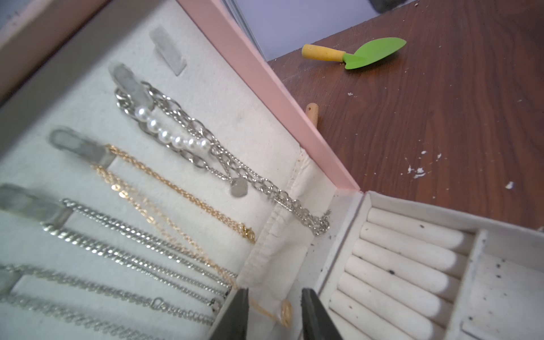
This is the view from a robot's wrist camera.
**Question:** In the robot's wrist image, does the tool tip move up or down to aim at the green toy trowel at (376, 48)?
**Answer:** It's up.

**Question:** How far does the TCP still need to travel forward to reach the level of the green toy trowel? Give it in inches.
**Answer:** Roughly 13.3 inches.

**Question:** Sideways move to line up with the green toy trowel, please. Give it in inches.
**Answer:** 7.3 inches to the right.

